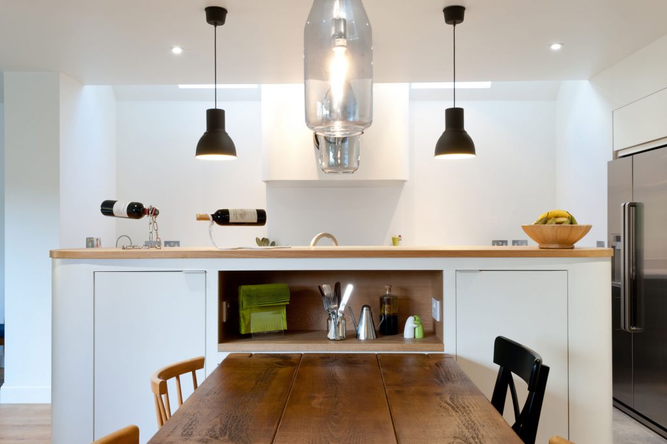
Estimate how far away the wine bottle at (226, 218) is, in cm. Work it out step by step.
Edges: (195, 217), (266, 217)
True size across the view ≈ 34.9 cm
Size in the image = 266 - 195 = 71 px
Focal length ≈ 540 px
Distance = focal length * true size / size in the image = 540 * 34.9 / 71 = 265.4 cm
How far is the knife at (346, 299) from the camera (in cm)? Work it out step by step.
Edges: (351, 283), (340, 316)
True size across the view ≈ 16.1 cm
Size in the image = sqrt((351 - 340)^2 + (316 - 283)^2) = 35 px
Distance = focal length * true size / size in the image = 540 * 16.1 / 35 = 248.4 cm
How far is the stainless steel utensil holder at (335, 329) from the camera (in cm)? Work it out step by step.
Edges: (333, 315), (333, 340)
True size across the view ≈ 11.9 cm
Size in the image = 340 - 315 = 25 px
Distance = focal length * true size / size in the image = 540 * 11.9 / 25 = 257.0 cm
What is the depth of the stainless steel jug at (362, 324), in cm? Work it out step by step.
Edges: (363, 305), (371, 340)
True size across the view ≈ 17.4 cm
Size in the image = sqrt((371 - 363)^2 + (340 - 305)^2) = 36 px
Distance = focal length * true size / size in the image = 540 * 17.4 / 36 = 261.0 cm
